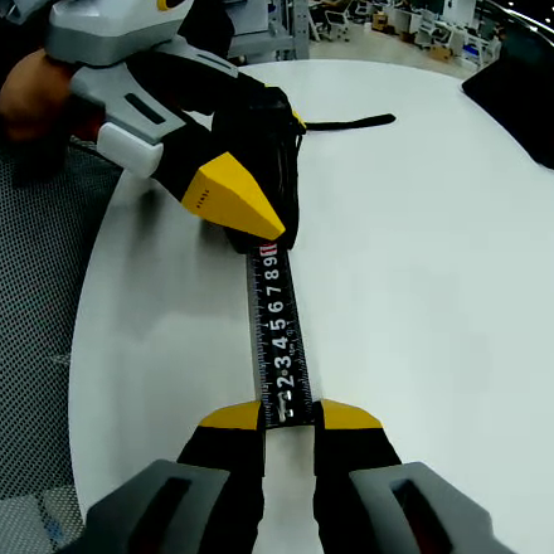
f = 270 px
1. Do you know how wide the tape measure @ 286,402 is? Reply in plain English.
I'd say 2.3 centimeters.
